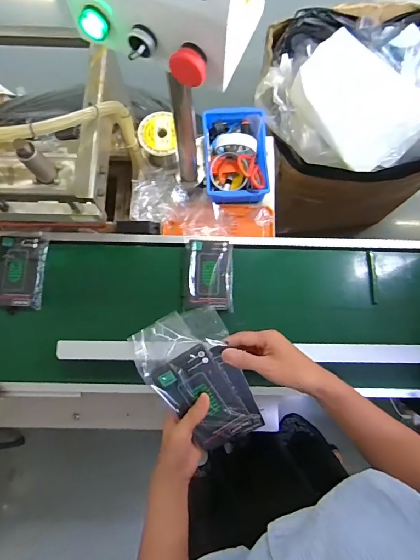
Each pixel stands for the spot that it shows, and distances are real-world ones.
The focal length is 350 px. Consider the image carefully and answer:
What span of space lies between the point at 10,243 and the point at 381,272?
701 mm

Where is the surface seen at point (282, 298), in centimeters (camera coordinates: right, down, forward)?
(25.1, 6.5, 121.7)

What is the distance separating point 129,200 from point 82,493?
94.0cm

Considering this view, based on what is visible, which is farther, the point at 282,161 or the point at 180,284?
the point at 282,161

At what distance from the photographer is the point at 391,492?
1.187ft

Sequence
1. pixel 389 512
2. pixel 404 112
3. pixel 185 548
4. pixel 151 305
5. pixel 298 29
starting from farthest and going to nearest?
1. pixel 298 29
2. pixel 404 112
3. pixel 151 305
4. pixel 185 548
5. pixel 389 512

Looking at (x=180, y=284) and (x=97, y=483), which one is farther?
(x=97, y=483)

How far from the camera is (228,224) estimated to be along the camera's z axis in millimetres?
756

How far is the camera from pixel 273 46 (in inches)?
39.84

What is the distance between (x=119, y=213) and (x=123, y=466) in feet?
2.724

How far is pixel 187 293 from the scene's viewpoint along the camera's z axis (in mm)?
654

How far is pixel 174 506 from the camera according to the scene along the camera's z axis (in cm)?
42.8

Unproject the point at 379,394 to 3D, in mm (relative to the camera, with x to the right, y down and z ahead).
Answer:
(325, 220, 677)

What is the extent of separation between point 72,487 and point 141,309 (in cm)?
82.3

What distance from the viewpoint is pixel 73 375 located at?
0.620 m

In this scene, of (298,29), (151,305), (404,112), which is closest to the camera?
(151,305)

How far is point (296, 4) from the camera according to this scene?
1.745 m

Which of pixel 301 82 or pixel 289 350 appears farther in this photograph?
pixel 301 82

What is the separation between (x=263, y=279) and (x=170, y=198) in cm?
57.6

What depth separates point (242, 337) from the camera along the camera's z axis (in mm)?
467

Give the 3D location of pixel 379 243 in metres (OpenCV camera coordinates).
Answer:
(0.393, -0.084, 0.814)

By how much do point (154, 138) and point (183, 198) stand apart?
133 mm

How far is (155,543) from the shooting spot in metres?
0.413
